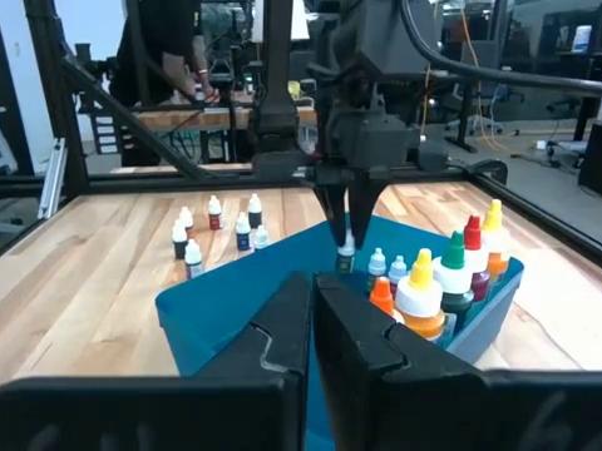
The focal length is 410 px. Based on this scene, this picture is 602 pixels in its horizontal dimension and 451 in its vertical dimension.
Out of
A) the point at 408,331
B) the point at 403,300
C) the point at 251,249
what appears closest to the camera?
the point at 408,331

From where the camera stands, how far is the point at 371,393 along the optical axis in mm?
63

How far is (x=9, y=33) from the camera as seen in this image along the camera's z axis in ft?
9.363

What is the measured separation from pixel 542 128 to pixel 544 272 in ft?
16.322

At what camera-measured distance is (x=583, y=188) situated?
3.510 meters

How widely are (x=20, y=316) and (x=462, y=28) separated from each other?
13.668ft

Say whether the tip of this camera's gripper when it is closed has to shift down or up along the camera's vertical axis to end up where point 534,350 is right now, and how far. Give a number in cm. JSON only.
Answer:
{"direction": "down", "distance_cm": 8.4}

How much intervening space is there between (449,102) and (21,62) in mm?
3843

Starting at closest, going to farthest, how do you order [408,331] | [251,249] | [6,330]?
[408,331] → [6,330] → [251,249]

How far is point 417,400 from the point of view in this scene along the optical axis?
5.0 cm

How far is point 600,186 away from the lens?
335.5cm

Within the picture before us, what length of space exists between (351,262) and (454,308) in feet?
0.533

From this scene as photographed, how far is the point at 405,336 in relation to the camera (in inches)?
2.80

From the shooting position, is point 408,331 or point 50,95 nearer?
point 408,331

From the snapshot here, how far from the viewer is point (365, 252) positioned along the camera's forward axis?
45.8cm

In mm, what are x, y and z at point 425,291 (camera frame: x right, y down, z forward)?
(75, 40, 251)

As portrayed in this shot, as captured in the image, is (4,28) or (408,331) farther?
(4,28)

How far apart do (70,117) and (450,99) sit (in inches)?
164.02

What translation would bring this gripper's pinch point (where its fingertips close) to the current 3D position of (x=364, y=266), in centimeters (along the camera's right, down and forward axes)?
(6.6, 2.7, 35.3)

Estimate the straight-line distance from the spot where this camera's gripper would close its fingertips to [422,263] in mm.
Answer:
156

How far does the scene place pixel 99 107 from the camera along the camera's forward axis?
29.39 inches

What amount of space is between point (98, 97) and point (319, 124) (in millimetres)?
538

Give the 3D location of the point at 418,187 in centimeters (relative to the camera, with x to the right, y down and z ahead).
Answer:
(21.4, -7.0, 76.2)

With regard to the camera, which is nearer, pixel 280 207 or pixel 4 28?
pixel 280 207

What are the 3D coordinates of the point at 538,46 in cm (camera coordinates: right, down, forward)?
(225.4, -169.9, 398.0)

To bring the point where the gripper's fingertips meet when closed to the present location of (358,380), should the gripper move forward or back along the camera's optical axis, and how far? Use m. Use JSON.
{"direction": "back", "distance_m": 0.041}

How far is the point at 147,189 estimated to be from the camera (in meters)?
0.760
